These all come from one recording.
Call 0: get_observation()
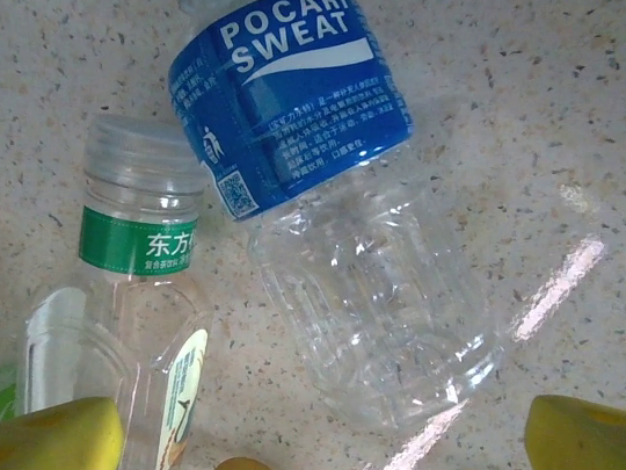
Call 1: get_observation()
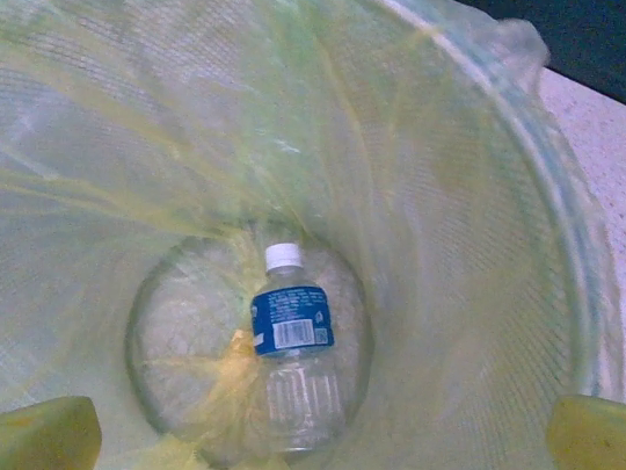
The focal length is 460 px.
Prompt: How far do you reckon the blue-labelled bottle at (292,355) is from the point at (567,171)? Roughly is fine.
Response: 0.25 m

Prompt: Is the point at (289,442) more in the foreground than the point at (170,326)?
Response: yes

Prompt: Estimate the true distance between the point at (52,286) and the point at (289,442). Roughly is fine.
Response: 0.19 m

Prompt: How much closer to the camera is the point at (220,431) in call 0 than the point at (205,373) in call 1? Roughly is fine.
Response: 0.17 m

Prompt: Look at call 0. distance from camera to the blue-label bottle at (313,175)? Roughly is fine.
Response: 0.12 m

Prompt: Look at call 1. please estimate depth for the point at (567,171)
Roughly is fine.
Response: 0.14 m

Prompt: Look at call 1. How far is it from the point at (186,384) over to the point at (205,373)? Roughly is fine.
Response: 0.02 m

